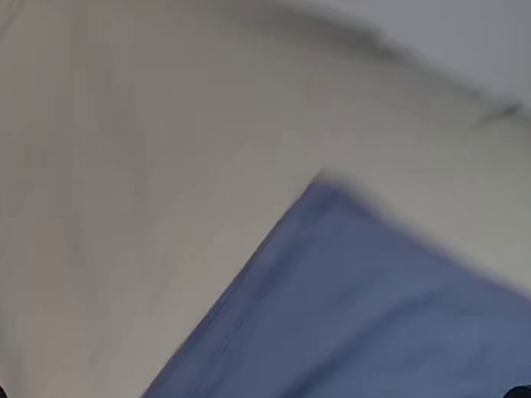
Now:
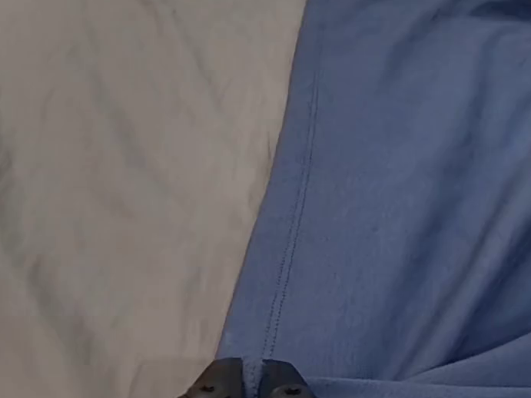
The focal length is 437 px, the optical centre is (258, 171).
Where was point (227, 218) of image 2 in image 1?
[135, 313]
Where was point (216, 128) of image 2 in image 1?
[142, 246]
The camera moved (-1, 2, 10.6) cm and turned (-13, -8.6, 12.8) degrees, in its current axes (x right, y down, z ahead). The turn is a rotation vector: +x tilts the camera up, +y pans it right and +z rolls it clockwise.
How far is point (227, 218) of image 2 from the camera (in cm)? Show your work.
Match in image 1: (135, 313)
Lens distortion: too large to triangulate
Depth ≈ 21.7 cm
